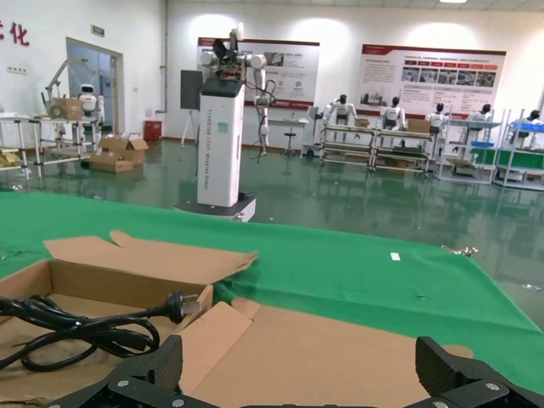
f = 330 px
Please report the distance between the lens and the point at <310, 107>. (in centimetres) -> 632.5cm
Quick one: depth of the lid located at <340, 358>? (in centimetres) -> 39.2cm
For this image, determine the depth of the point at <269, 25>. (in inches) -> 243.5in
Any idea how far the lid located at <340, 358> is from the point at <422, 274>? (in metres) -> 0.319m
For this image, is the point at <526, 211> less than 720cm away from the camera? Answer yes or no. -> yes
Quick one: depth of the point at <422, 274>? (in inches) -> 24.9in
